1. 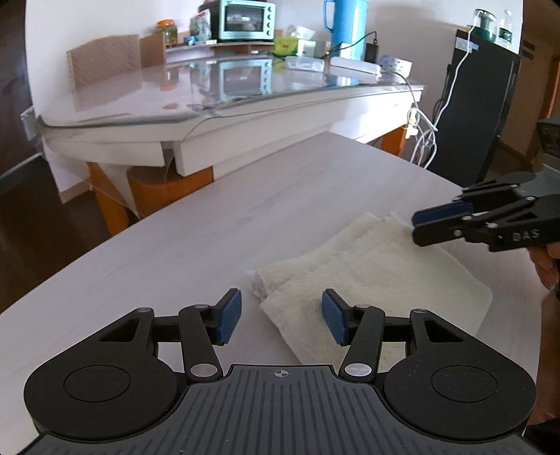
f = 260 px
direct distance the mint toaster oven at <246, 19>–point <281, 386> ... 1.865 meters.
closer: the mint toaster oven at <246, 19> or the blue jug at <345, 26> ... The blue jug.
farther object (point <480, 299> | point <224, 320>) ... Point <480, 299>.
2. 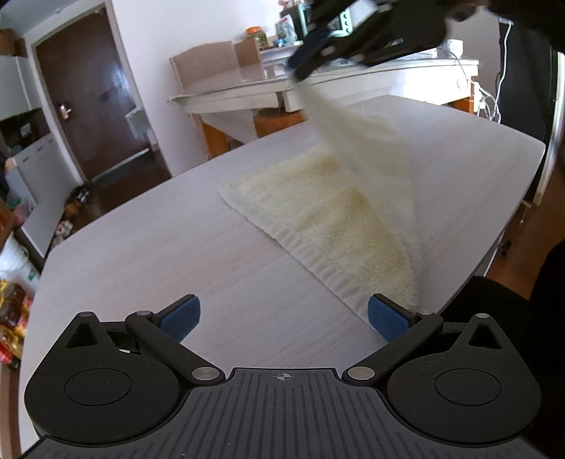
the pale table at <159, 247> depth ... 0.254 meters.
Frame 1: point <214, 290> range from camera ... 0.184 meters.
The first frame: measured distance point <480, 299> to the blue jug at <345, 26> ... 0.939 meters.
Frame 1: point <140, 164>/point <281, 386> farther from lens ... Point <140, 164>.
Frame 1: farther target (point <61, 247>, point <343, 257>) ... Point <61, 247>.
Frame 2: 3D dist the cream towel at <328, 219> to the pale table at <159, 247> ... 0.172 meters.
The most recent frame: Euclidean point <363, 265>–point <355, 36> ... 0.183 meters.
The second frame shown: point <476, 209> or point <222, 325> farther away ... Point <476, 209>.
